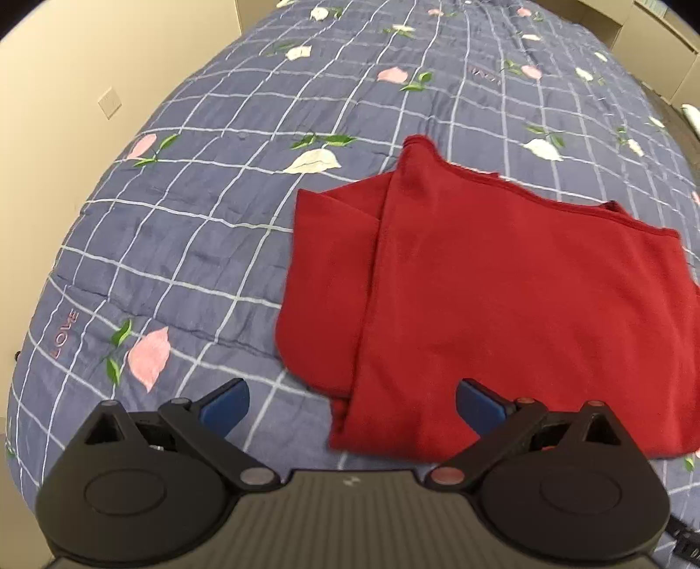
[request] How much more depth does the surface at (338, 59) have than the surface at (460, 309)?
[reply] About 15.7 centimetres.
[request] Along the viewing direction, how far away is the surface at (489, 149)?
[reply] About 31.6 centimetres.
[request] Along the viewing direction, how far away is the surface at (82, 279)?
[reply] About 24.8 centimetres.
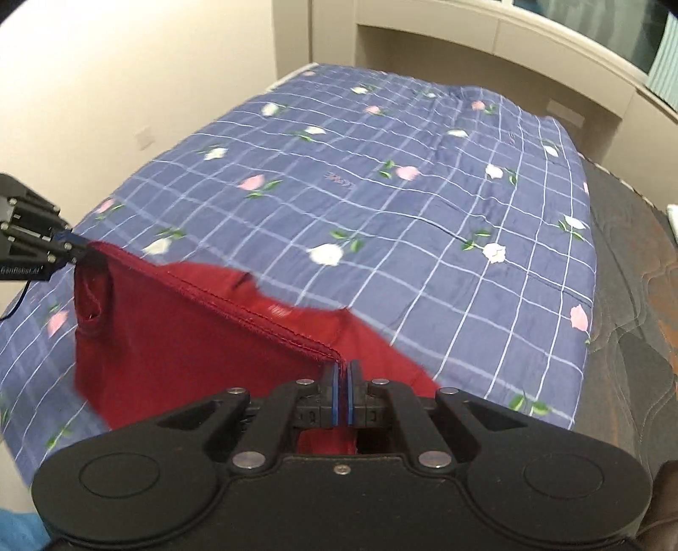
[request] How much more depth does the surface at (429, 62) have than the surface at (365, 308)?
[reply] About 106.0 centimetres.
[request] Along the viewing direction, how far away is the surface at (424, 275)?
[reply] About 42.2 centimetres.
[request] Along the viewing direction, how far away is the surface at (93, 199)?
[reply] About 102.5 centimetres.
